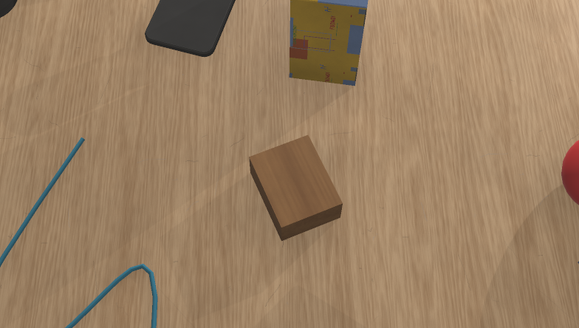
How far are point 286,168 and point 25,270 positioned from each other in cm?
23.9

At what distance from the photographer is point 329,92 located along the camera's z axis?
0.73m

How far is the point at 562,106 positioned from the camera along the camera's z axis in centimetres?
72.4

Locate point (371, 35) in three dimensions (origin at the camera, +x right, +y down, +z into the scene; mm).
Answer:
(82, -128, 760)

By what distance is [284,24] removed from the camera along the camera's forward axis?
0.77m

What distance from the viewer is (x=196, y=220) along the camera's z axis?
2.188 feet

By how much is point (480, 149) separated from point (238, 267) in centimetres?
24.8

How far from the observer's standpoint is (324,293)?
0.64 m

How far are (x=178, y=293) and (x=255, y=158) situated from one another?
0.435ft

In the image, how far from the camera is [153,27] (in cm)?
75.2

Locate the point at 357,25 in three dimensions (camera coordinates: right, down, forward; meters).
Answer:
(0.058, -0.118, 0.649)

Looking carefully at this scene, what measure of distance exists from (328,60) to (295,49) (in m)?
0.03

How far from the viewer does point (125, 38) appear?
75.6 centimetres

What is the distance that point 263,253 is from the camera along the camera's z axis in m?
0.65

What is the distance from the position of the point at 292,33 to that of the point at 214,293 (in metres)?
0.24

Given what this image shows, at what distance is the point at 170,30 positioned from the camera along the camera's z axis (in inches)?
29.55

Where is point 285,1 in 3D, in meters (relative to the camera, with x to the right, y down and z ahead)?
(-0.004, -0.167, 0.779)
